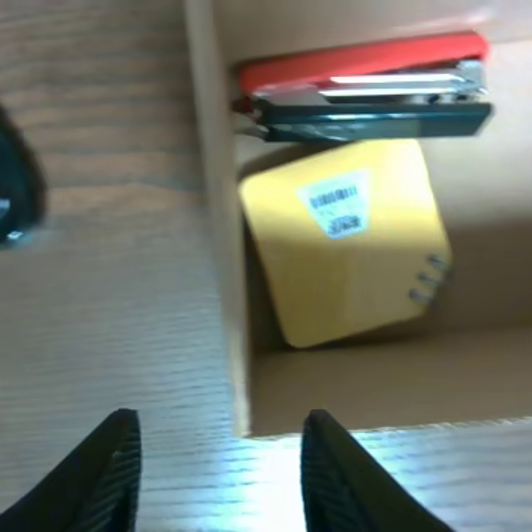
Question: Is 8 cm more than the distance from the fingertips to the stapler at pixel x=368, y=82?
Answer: nope

